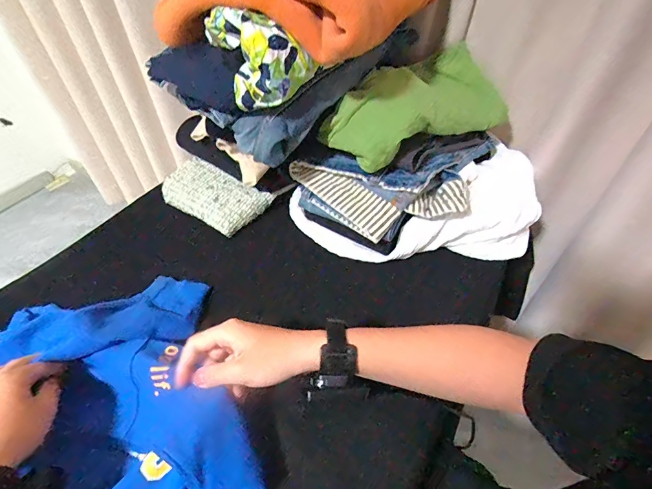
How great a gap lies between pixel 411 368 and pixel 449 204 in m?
0.241

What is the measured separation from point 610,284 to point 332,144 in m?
0.611

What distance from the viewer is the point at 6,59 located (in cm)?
160.8

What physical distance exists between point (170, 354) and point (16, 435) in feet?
0.475

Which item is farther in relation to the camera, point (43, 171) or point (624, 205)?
point (43, 171)

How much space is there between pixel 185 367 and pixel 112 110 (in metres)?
0.977

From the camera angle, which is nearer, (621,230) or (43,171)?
(621,230)

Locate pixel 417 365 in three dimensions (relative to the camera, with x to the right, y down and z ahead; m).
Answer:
(0.095, 0.125, 0.379)

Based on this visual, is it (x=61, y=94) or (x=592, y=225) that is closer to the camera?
(x=592, y=225)

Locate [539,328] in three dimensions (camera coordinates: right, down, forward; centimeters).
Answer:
(48.4, 19.0, 83.0)

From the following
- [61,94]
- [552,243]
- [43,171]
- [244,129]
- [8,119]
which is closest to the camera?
[244,129]

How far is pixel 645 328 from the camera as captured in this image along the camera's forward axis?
0.690 metres

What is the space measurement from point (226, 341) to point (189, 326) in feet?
0.448

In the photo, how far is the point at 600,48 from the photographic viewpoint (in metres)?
0.435

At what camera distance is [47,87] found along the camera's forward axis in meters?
1.108

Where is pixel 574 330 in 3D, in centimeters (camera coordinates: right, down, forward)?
(53.4, 18.5, 78.5)

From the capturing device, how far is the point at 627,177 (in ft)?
1.927

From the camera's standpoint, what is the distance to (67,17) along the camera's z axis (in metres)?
0.853

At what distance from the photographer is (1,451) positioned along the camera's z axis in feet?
1.015

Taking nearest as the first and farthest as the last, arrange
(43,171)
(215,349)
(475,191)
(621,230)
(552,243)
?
(215,349), (475,191), (621,230), (552,243), (43,171)

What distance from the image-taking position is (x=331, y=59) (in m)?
0.401

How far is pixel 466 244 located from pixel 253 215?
34.3cm

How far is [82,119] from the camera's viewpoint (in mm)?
1148
